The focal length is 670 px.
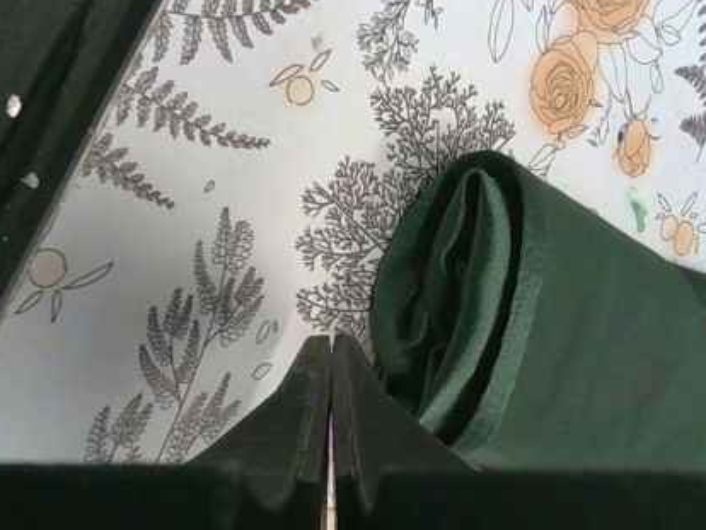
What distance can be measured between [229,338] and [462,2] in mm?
112

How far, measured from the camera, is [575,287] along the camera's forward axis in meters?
0.178

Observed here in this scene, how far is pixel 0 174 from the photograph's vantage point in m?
0.138

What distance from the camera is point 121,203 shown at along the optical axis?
0.150 metres

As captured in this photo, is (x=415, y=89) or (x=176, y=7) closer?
(x=176, y=7)

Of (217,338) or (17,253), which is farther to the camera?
(217,338)

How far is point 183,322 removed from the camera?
160 mm

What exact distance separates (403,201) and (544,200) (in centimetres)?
3.8

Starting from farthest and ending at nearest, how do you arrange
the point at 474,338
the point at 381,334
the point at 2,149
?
the point at 381,334
the point at 474,338
the point at 2,149

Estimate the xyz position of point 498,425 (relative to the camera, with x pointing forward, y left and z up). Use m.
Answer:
(0.172, -0.037, -0.041)

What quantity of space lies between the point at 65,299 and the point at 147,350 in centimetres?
2.2

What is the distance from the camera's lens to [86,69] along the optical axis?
143 mm

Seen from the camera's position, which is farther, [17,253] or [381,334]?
[381,334]

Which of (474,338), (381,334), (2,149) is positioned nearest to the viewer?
(2,149)

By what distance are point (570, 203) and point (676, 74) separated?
3.58 inches

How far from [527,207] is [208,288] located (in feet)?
0.262

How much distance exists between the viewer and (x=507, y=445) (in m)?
0.177

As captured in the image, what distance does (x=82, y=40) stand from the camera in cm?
14.2

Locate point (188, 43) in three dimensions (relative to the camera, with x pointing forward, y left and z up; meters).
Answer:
(0.152, 0.038, 0.051)

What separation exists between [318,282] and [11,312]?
7.3 centimetres

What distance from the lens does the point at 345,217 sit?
0.178 meters

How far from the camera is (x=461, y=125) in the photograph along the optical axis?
192 millimetres

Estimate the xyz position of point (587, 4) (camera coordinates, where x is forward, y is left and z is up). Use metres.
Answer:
(0.210, -0.073, 0.082)
